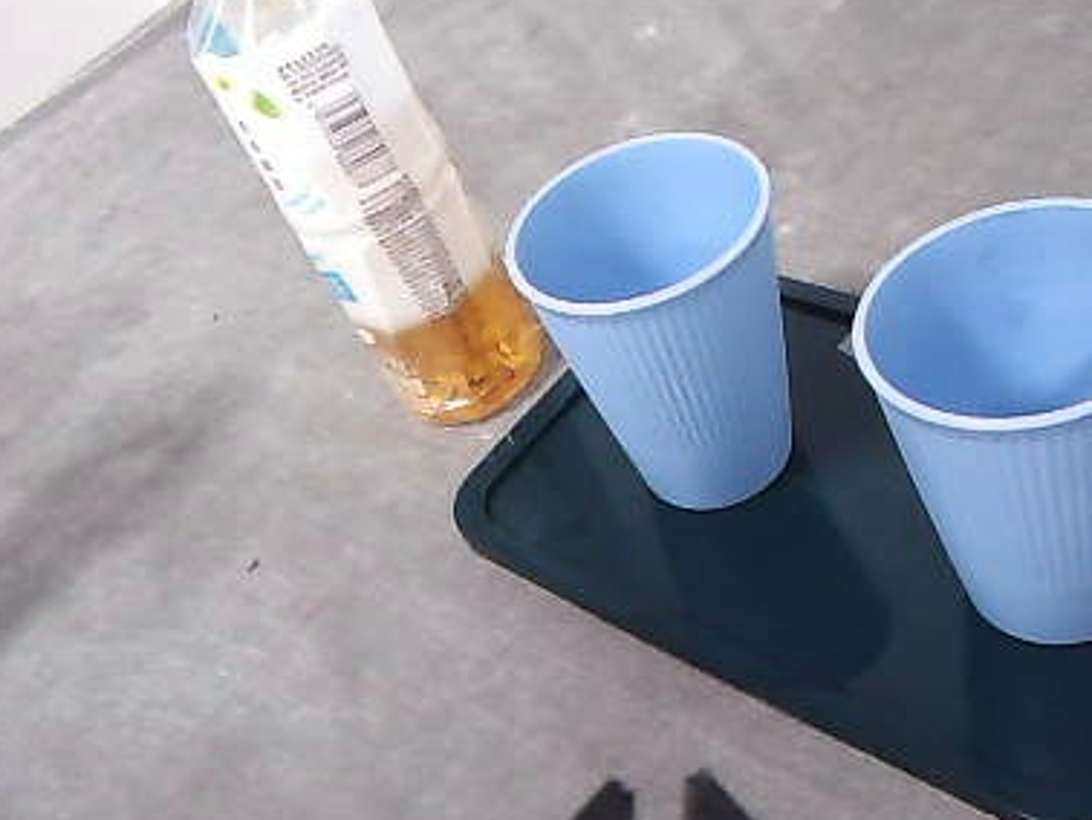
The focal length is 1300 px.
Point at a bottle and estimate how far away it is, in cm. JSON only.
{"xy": [304, 79], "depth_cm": 41.7}
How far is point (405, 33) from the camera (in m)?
0.771
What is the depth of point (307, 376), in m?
0.582
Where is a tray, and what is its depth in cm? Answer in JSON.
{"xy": [813, 593], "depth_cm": 41.8}
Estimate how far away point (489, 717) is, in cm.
43.0
